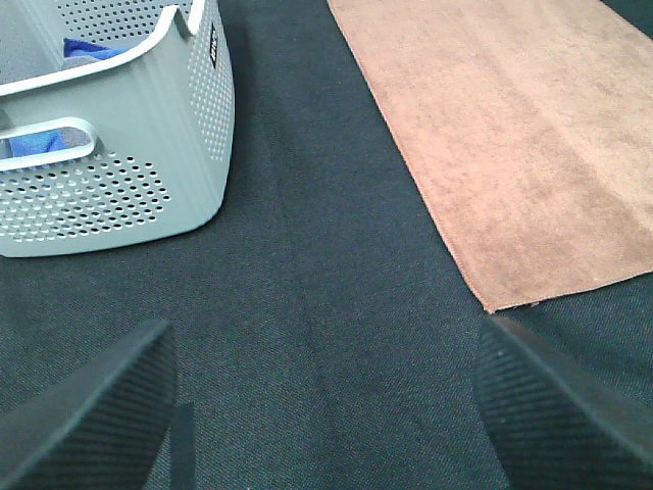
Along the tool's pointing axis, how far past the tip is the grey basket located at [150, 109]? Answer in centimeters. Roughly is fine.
About 27 centimeters

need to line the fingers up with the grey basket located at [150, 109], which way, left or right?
Left

